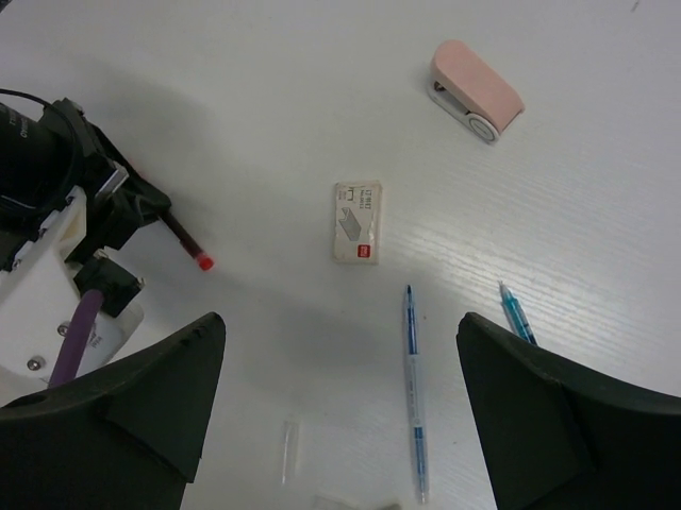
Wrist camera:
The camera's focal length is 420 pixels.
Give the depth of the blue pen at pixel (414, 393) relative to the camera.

27.9 centimeters from the camera.

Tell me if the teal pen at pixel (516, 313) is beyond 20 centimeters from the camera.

yes

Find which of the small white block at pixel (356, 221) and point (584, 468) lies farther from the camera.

The small white block at pixel (356, 221) is farther.

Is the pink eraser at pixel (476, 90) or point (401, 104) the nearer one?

I'd say the pink eraser at pixel (476, 90).

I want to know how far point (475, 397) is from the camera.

12.9 centimeters, roughly.

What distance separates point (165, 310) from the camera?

Maybe 31.6 centimeters.

